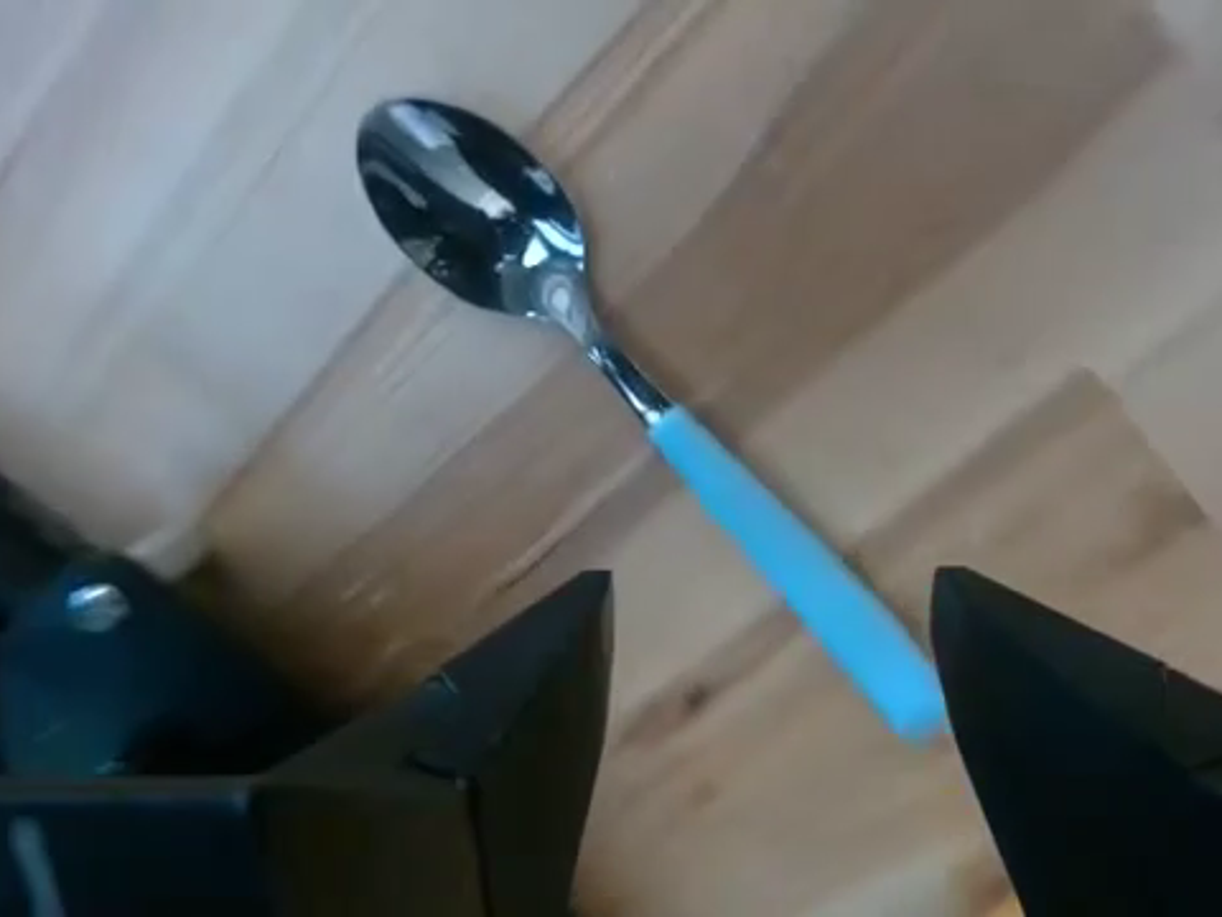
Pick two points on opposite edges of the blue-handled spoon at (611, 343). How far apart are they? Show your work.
True size ≈ 13.5 cm
Edges: (373, 111), (907, 631)
Size in pixels = sqrt((907 - 373)^2 + (631 - 111)^2) = 745 px
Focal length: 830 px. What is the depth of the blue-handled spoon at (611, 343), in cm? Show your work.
Distance = focal length * true size / size in pixels = 830 * 13.5 / 745 = 15.0 cm
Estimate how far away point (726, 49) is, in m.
0.128
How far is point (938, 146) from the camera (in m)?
0.132
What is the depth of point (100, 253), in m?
0.147
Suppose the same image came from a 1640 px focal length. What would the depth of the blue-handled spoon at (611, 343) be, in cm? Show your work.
Distance = focal length * true size / size in pixels = 1640 * 13.5 / 745 = 29.7 cm
